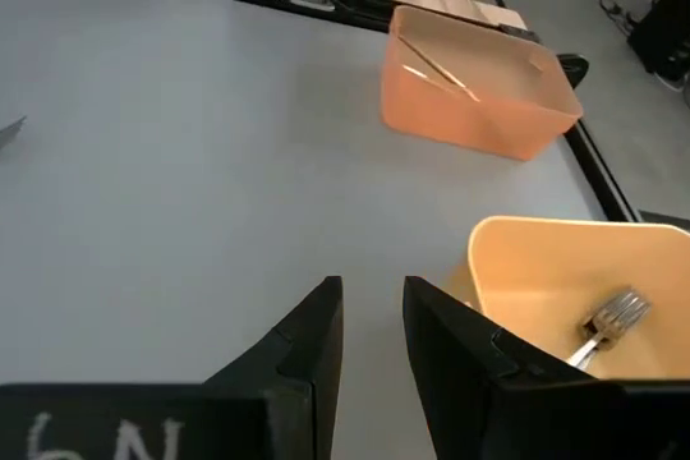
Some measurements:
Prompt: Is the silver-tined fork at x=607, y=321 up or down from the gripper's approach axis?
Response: To aim directly at the silver-tined fork at x=607, y=321, the end effector must shift, in its own frame, down.

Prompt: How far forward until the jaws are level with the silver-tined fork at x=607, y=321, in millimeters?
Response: Along where the gripper points, the separation between its tips and the silver-tined fork at x=607, y=321 is 168 mm.

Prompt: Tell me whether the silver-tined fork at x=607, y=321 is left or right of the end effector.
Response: Relative to the gripper, the silver-tined fork at x=607, y=321 is on the right.

